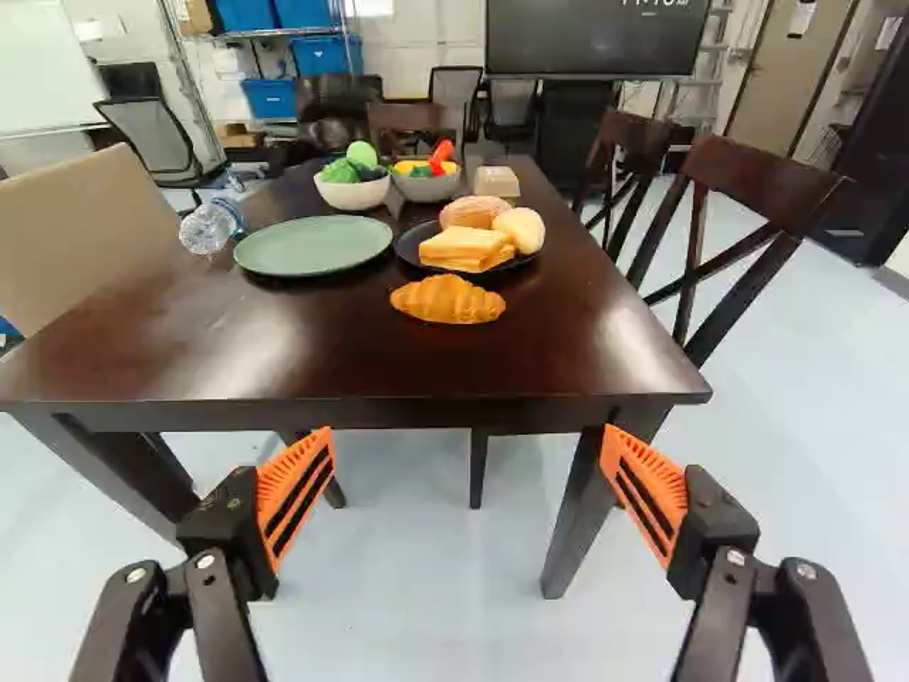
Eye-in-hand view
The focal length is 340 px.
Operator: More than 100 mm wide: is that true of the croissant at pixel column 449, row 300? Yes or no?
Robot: No
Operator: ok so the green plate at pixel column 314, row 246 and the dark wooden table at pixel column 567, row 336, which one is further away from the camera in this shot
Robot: The green plate
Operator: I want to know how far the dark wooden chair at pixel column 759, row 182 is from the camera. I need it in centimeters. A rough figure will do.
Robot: About 51 cm
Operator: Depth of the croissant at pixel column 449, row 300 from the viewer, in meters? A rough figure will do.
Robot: About 0.40 m
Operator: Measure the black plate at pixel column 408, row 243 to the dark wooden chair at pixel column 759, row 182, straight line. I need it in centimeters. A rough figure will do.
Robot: About 56 cm
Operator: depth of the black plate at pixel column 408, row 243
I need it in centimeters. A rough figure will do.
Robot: About 58 cm
